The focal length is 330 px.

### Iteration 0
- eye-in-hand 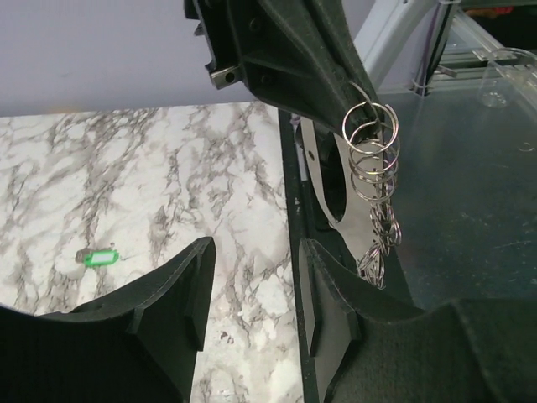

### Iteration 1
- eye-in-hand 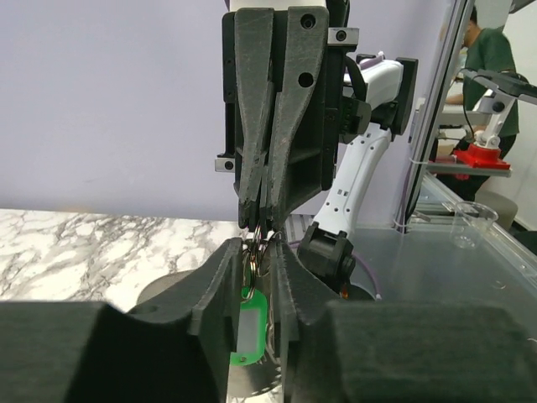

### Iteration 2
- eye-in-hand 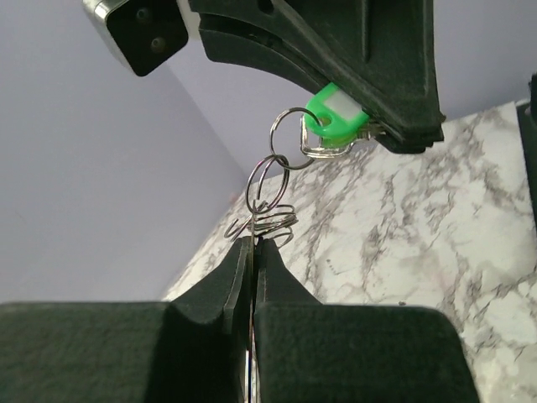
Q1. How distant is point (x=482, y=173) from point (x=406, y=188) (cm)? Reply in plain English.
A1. My estimate is 11.8 cm.

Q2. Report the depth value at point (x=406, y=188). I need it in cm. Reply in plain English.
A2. I'd estimate 57.7 cm.

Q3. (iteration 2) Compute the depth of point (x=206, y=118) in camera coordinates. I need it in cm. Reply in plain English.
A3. Looks like 98.7 cm.

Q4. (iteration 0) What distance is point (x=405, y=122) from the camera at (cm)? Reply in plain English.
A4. Somewhere near 67.2 cm.

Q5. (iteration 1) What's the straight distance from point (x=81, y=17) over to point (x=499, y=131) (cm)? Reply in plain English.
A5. About 140.4 cm.

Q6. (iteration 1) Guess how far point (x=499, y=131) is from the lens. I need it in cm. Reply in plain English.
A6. 126.2 cm from the camera.

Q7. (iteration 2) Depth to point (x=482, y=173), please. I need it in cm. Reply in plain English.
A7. Roughly 50.0 cm.

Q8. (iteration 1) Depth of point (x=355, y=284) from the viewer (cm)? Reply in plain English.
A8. 64.5 cm or so.

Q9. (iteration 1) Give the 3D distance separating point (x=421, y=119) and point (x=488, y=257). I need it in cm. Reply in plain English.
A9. The distance is about 35.7 cm.

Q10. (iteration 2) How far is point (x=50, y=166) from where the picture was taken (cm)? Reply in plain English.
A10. About 65.6 cm.

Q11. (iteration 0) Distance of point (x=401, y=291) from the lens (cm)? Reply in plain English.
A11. Point (x=401, y=291) sits about 43.8 cm away.

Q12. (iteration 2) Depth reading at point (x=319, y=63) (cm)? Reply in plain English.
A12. 12.7 cm.

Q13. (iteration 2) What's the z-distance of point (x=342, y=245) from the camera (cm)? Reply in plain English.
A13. 55.2 cm from the camera.

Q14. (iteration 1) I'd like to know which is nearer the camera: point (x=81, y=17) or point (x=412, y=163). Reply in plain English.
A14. That's point (x=81, y=17).

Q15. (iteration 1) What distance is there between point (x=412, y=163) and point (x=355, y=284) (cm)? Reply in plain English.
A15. It comes to 32.1 cm.

